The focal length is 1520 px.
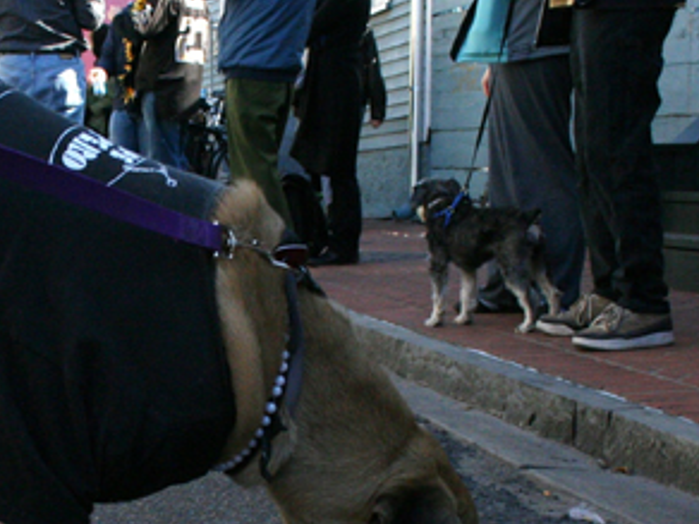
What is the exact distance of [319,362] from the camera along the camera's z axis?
8.39 feet

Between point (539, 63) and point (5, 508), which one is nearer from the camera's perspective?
point (5, 508)

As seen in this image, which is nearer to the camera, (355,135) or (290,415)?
(290,415)

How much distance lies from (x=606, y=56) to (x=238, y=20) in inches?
135

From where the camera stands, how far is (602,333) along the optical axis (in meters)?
6.27

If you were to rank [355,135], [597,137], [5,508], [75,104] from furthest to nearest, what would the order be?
[355,135] → [75,104] → [597,137] → [5,508]

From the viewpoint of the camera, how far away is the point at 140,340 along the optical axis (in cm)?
228

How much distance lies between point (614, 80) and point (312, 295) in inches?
144

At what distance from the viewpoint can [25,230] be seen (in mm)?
2352

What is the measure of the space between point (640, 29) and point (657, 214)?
0.70 m

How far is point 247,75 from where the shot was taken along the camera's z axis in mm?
9026

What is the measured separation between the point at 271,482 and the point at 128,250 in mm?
476

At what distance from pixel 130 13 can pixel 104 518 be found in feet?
27.2

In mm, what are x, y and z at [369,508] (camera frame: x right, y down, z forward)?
(33, 406, 2515)

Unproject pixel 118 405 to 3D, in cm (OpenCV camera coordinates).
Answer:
(-34, 21, 224)

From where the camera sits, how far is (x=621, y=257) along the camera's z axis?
247 inches

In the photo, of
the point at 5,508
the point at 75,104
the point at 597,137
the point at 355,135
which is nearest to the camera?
the point at 5,508

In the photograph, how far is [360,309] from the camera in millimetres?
7947

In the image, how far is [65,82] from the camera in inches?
334

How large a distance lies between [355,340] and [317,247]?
787cm

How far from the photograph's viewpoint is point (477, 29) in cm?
714

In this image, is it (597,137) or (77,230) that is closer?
(77,230)

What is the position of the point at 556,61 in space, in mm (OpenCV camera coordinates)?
(887, -871, 6922)
